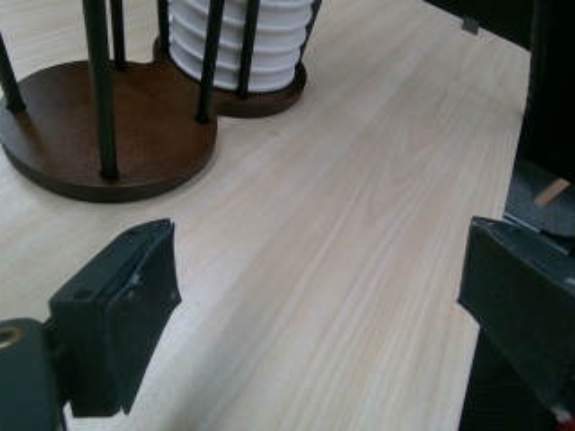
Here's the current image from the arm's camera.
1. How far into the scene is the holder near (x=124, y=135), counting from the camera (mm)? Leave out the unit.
197
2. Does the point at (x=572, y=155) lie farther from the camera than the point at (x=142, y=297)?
yes
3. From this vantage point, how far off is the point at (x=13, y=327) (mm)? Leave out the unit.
61
